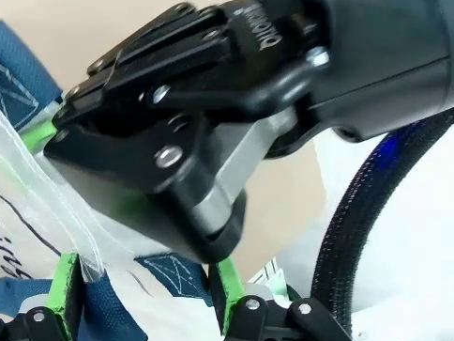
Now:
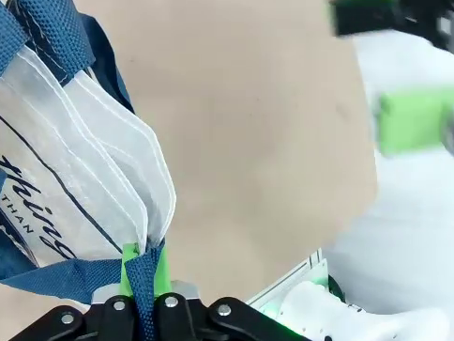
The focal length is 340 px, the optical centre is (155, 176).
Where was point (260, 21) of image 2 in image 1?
hidden
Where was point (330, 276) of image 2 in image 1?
[288, 285]
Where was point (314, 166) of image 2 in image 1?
[259, 182]
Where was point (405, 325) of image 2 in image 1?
[368, 322]
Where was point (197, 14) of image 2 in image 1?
hidden
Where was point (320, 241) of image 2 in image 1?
[272, 253]
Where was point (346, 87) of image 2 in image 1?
hidden
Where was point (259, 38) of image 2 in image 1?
hidden
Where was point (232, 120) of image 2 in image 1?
hidden
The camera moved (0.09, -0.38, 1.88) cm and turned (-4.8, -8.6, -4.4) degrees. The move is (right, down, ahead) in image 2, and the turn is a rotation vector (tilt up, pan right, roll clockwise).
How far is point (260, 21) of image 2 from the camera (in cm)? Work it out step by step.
In image 1: hidden, so can't triangulate
Depth ≈ 45.5 cm
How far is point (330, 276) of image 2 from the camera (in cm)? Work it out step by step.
In image 1: (288, 285)
Lens distortion: too large to triangulate
Depth ≈ 82.9 cm
